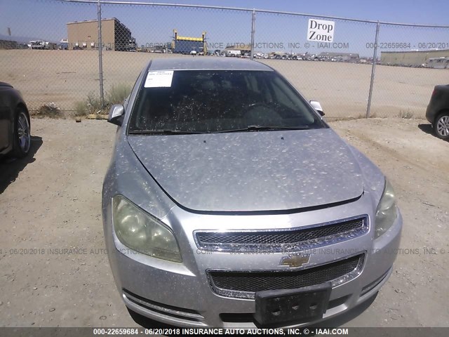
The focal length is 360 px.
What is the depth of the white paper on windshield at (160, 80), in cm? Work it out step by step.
Endpoints: (145, 79), (172, 78)
True span ≈ 25.4 cm
Span in pixels = √((172 - 145)² + (79 - 78)²) = 27 px
Distance from the camera = focal length · true span / span in pixels = 360 · 25.4 / 27 = 338.7 cm
